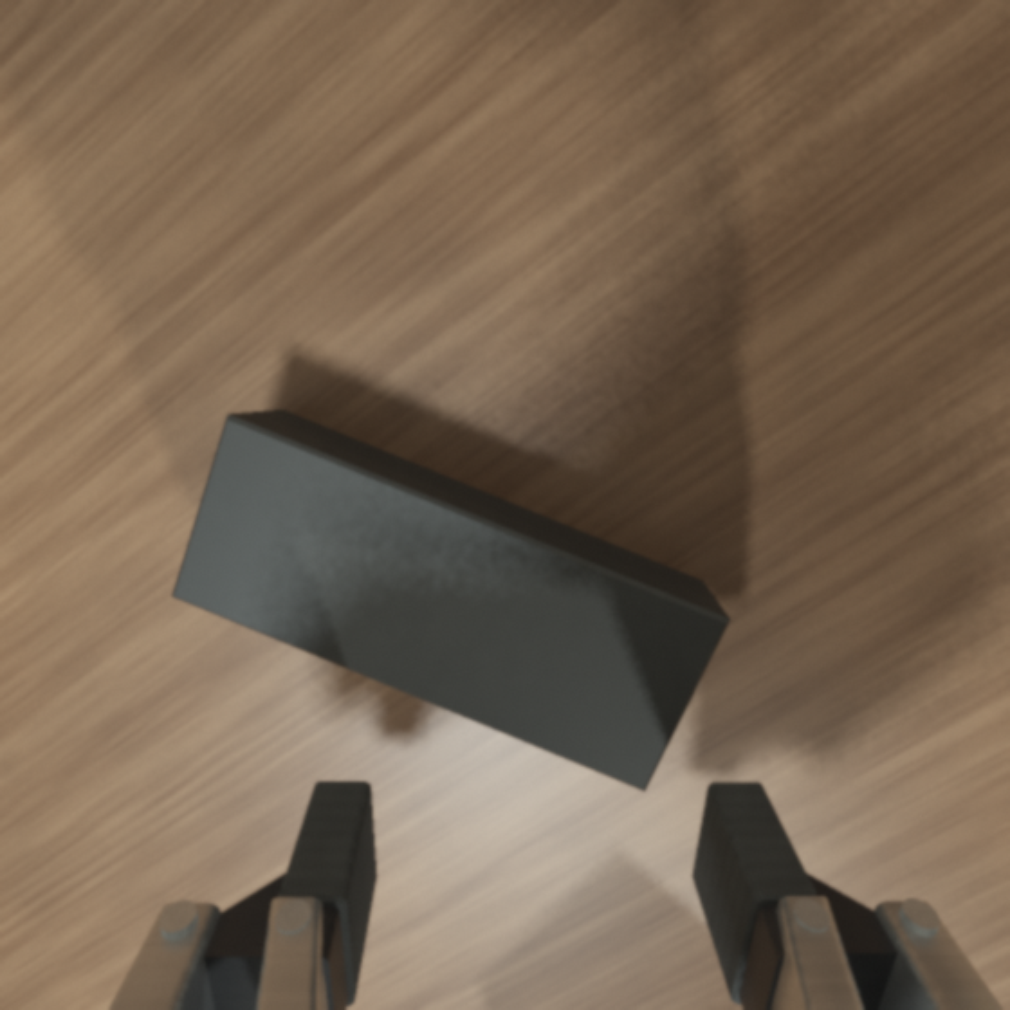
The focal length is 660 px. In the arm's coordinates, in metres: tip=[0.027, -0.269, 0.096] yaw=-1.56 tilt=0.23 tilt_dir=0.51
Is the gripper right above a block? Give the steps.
Block: pixel (448, 594)
Going straight down, the gripper lands at: (542, 754)
Offset right in the image ≈ -0.017 m
Offset up in the image ≈ 0.043 m
Image right, in the arm's axes = (cos(yaw), sin(yaw)) = (cos(-1.56), sin(-1.56)) = (0.011, -1.000)
Image up, in the arm's axes = (-sin(yaw), cos(yaw)) = (1.000, 0.011)
Move = offset right × image right + offset up × image up = -0.017 × (0.011, -1.000) + 0.043 × (1.000, 0.011) = (0.043, 0.017) m
Target = tip + move = (0.027, -0.269) + (0.043, 0.017) = (0.070, -0.252) m
Length of the move = √(0.043² + 0.017²) = 0.046 m
Lined up (within 0.02 m)? 0.046 ≥ 0.02, so no
